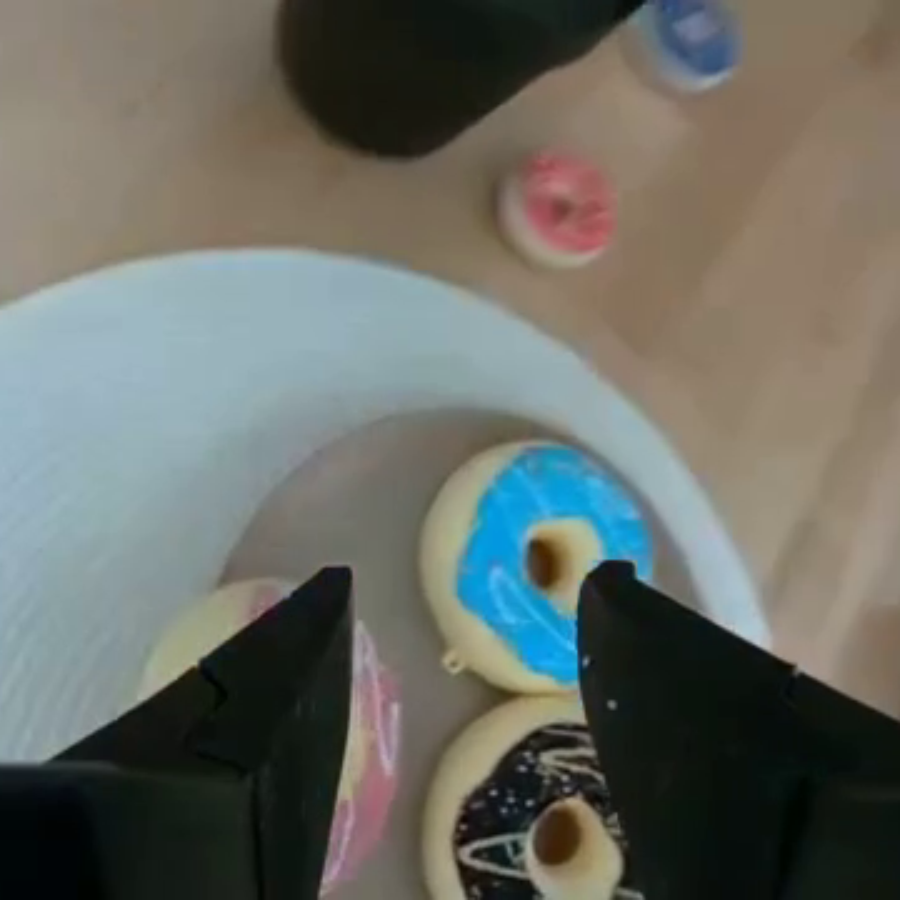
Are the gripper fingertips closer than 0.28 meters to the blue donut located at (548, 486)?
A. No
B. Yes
B
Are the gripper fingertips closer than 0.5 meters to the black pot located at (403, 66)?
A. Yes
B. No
A
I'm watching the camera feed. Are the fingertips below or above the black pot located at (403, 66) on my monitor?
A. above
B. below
B
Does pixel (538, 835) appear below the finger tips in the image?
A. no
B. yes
B
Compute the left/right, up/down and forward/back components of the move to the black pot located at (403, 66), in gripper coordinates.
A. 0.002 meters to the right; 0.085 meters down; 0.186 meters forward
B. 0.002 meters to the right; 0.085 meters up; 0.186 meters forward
B
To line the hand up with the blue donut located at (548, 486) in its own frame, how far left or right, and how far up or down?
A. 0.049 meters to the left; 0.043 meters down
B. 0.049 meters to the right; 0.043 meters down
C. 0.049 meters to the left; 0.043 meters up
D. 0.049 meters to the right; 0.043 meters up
B
